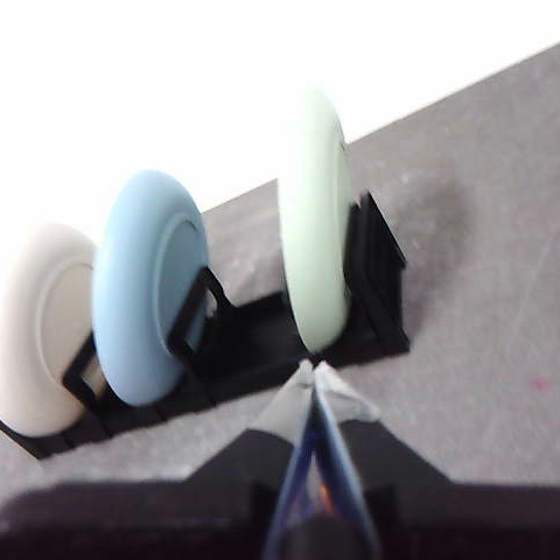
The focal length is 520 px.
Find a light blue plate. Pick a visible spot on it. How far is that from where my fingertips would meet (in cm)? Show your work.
Where the fingertips would meet: at (314, 380), depth ≈ 13.4 cm
Light blue plate: at (151, 256), depth ≈ 38.8 cm
Forward = object depth - fingertip depth = 38.8 - 13.4 = 25.4 cm
Right of the fingertips ≈ -12.1 cm
Down from the fingertips ≈ -4.2 cm
Distance = √(forward² + right² + down²) = √(25.4² + (-12.1)² + (-4.2)²) = 28.4 cm
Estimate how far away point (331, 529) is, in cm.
9.4
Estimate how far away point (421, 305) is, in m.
0.42
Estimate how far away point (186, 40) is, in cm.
73.6
